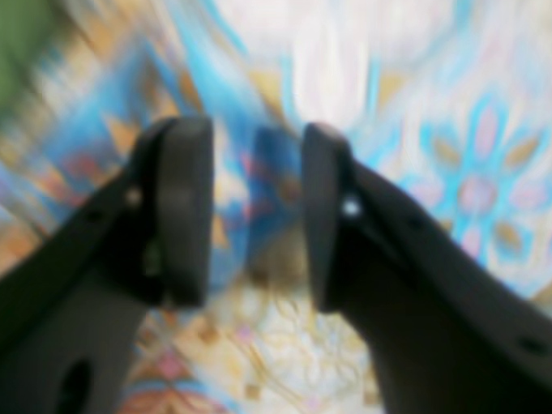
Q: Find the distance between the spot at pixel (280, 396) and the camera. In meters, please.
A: 0.200 m.
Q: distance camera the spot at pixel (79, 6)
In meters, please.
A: 0.148 m.
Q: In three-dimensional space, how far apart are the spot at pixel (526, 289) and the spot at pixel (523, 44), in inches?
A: 3.9 in.
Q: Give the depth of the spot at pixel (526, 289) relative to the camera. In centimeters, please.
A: 19.2 cm.
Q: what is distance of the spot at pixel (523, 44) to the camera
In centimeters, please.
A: 16.4 cm.
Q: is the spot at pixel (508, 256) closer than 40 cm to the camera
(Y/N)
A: Y.
